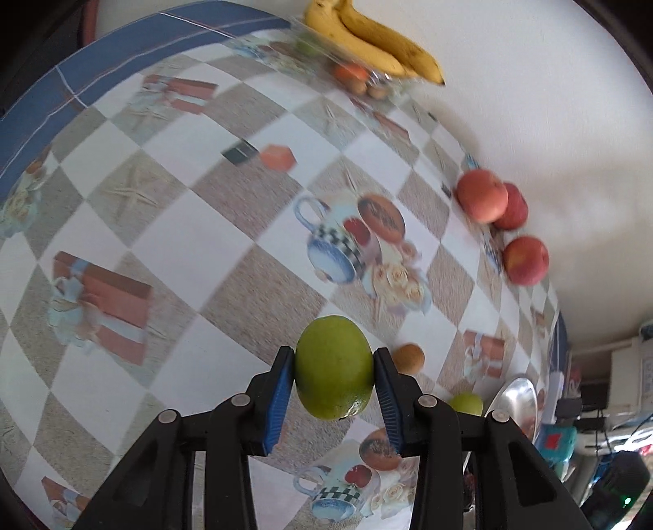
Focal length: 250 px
Query: Depth to the spot at pixel (x=215, y=241), please. Report lengths in mm. Roughly is fine. Just the number.
Result: 153
Query: Along the viewing direction, how far away is the spot at pixel (x=154, y=114)? Report lengths in mm. Roughly is fine. Just the number.
Result: 140
Query: distance from the table at (x=183, y=253) to the spot at pixel (x=410, y=198)? Report lengths in mm. Roughly is fine. Just the number.
Result: 211
Query: Would you say the spot at pixel (x=202, y=121) sits under 290 mm away from the camera?
Result: yes
Query: What's the range from the camera to the table at (x=183, y=253)? Report lengths in mm. Roughly is fine. Just the number.
Result: 142
Query: Would the spot at pixel (x=292, y=336) be farther from the viewpoint than the spot at pixel (x=410, y=198)?
Result: no
Query: What is the distance between the camera and the spot at pixel (x=473, y=326)? Report lengths in mm. Roughly is fine. Just the number.
Result: 243
